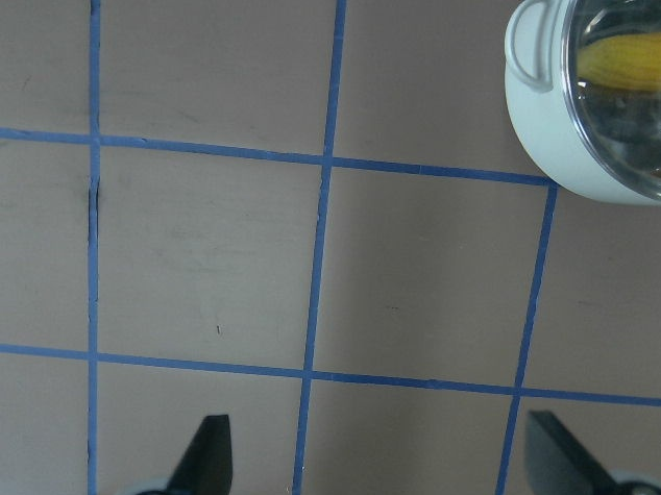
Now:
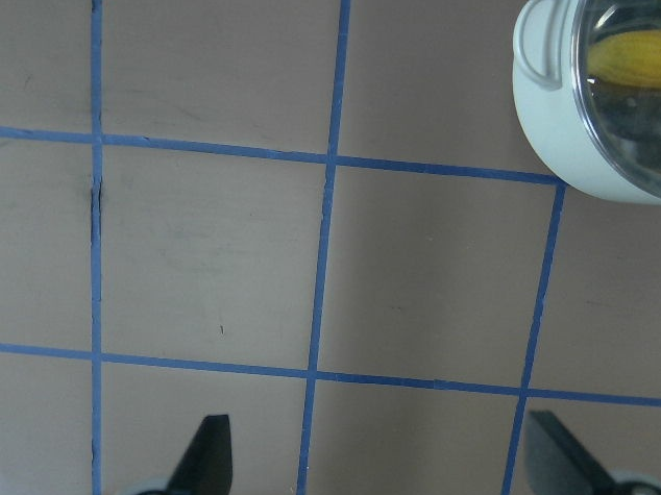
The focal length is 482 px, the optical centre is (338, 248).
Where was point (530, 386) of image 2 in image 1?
[523, 385]
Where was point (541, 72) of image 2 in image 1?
[533, 74]
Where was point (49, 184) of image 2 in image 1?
[47, 185]
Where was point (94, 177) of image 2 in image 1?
[91, 178]
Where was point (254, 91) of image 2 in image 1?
[251, 93]
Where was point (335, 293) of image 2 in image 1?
[330, 293]
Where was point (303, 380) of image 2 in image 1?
[300, 380]
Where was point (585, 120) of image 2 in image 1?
[575, 122]
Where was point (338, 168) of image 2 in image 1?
[333, 169]
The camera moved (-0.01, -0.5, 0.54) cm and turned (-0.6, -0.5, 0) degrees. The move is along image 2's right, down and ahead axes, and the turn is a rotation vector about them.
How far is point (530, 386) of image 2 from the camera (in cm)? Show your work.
In image 1: (523, 385)
Lens distortion: small
Corrected for the turn = (523, 385) rotated by (0.6, 0.5, 0) degrees = (527, 380)
Parallax in y = 380 - 386 = -6 px, too small to triangulate
Depth by eye ≈ 54.2 cm
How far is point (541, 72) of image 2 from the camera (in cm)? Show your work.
In image 1: (533, 74)
Lens distortion: small
Corrected for the turn = (533, 74) rotated by (0.6, 0.5, 0) degrees = (539, 68)
Parallax in y = 68 - 72 = -4 px, too small to triangulate
Depth by eye ≈ 37.1 cm
